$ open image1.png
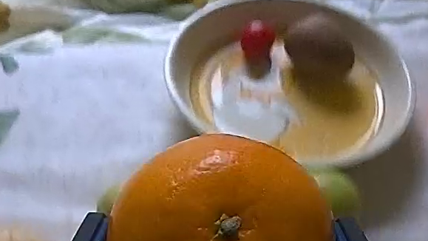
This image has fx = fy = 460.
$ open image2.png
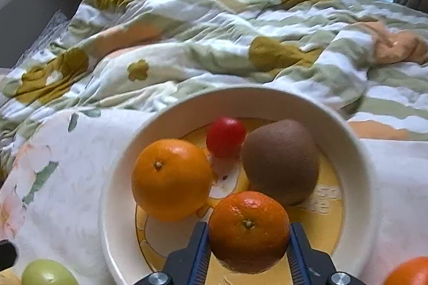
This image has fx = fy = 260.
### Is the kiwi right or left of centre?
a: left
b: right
b

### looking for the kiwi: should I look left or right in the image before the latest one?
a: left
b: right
b

